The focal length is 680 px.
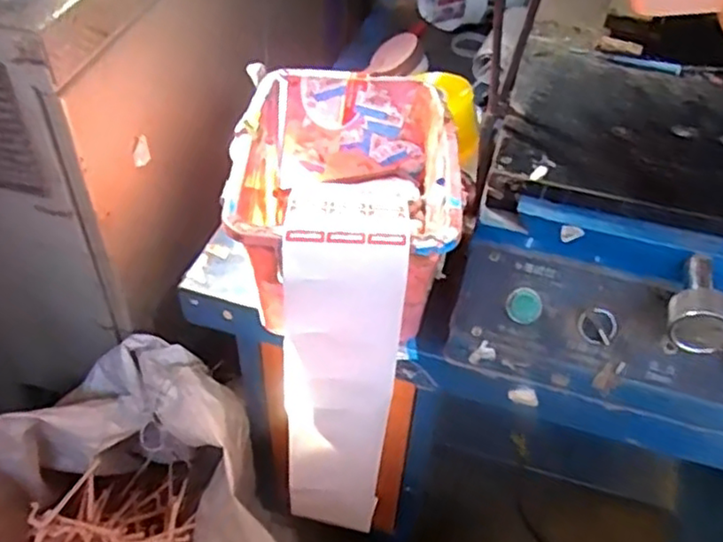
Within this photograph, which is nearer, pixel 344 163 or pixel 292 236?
pixel 292 236

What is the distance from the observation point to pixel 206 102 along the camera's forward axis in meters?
0.78

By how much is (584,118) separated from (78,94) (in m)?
0.42

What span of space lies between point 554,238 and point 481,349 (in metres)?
0.11

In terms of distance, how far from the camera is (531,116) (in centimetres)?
56.0

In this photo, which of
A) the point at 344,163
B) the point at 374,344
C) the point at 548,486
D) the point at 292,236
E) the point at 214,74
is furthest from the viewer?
the point at 548,486

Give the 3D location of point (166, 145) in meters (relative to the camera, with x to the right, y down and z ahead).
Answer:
(-0.210, -0.135, 0.734)

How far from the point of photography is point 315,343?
0.53 metres

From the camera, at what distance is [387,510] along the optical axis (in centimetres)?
83.9

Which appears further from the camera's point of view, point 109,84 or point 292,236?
point 109,84

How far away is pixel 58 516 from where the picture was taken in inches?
28.91

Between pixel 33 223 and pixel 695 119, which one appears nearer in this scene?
pixel 695 119

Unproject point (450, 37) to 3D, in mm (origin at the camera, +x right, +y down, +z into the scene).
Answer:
(112, -293, 858)

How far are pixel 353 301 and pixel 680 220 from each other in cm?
24.4

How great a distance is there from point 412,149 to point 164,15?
0.899ft

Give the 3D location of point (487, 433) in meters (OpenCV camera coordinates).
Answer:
(0.179, 0.231, 0.971)

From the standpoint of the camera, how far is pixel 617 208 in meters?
0.51

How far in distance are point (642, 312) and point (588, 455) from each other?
50.3 centimetres

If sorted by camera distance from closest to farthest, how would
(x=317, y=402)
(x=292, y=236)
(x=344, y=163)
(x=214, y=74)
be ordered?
(x=292, y=236)
(x=317, y=402)
(x=344, y=163)
(x=214, y=74)

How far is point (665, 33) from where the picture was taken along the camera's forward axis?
0.61 m

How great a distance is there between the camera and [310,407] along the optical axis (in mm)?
591

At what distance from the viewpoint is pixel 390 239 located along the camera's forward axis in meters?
0.48

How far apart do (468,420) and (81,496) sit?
1.670 feet
